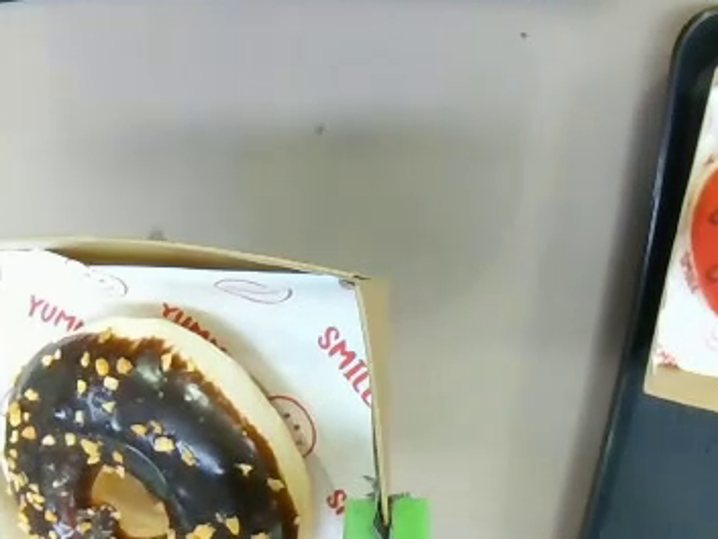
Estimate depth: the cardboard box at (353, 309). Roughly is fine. 14 centimetres
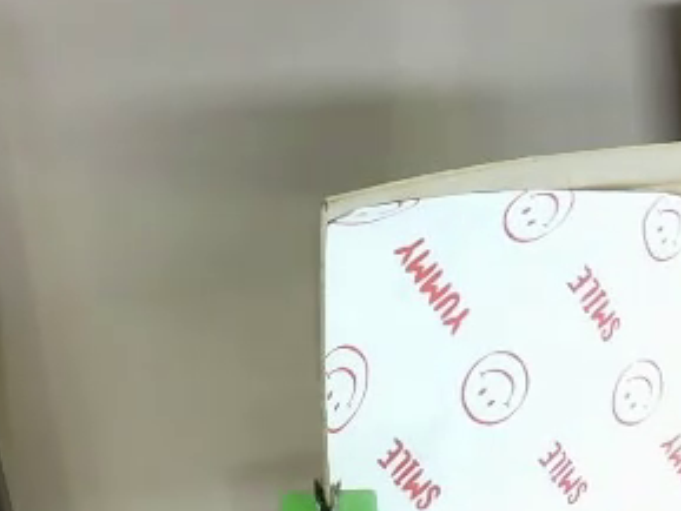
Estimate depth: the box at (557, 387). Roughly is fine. 18 centimetres
